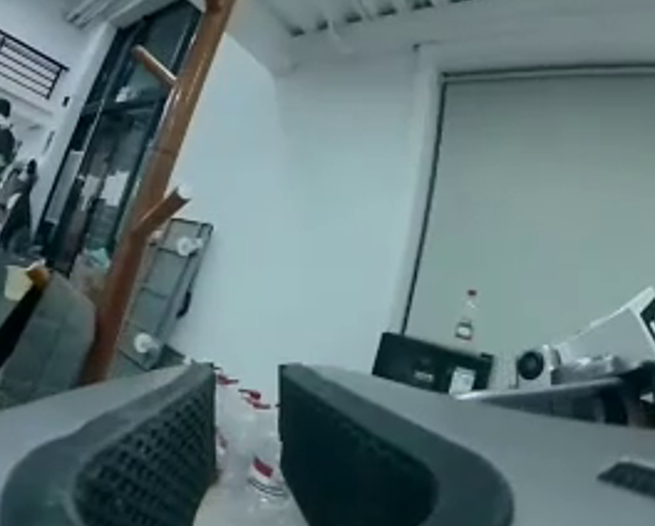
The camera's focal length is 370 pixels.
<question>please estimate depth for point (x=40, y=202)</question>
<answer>about 4.60 m</answer>
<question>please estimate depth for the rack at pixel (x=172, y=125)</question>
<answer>about 0.35 m</answer>
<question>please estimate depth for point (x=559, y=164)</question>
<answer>about 1.90 m</answer>
